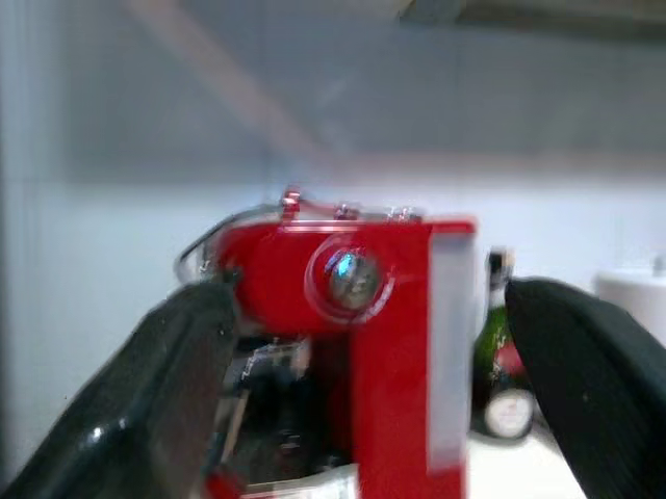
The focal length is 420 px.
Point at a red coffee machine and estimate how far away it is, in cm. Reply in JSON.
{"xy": [368, 288], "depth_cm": 36.2}
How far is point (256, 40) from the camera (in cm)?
55.1
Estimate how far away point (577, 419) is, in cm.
7.3
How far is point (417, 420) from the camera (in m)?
0.385
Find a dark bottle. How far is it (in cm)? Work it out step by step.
Pixel: (503, 399)
Endpoints: (502, 439), (505, 251)
Size in the image = sqrt((505 - 502)^2 + (439 - 251)^2) = 188 px
Physical size ≈ 23.6 cm
Depth = focal length * physical size / size in the image = 420 * 23.6 / 188 = 52.7 cm
